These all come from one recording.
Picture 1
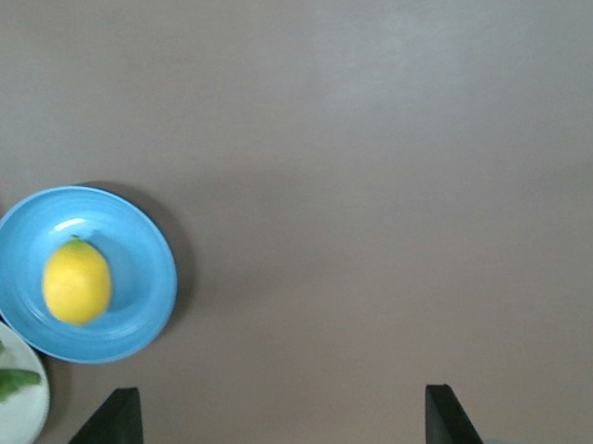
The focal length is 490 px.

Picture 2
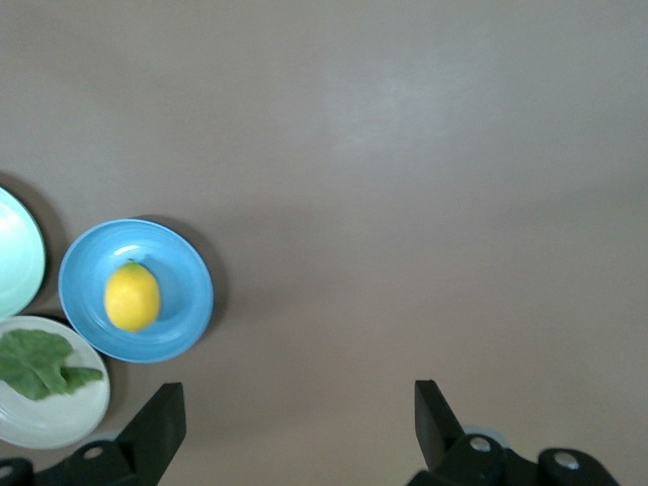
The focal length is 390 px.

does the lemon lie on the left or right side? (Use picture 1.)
left
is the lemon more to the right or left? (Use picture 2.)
left
